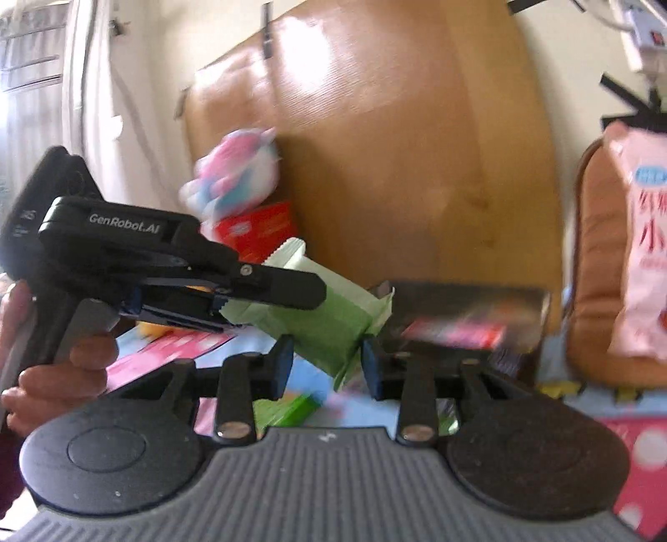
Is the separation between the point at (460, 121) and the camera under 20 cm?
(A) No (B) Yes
A
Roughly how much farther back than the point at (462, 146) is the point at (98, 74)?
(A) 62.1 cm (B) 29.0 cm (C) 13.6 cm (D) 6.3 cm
B
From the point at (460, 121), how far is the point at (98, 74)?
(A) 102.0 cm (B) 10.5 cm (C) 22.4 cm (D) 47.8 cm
A
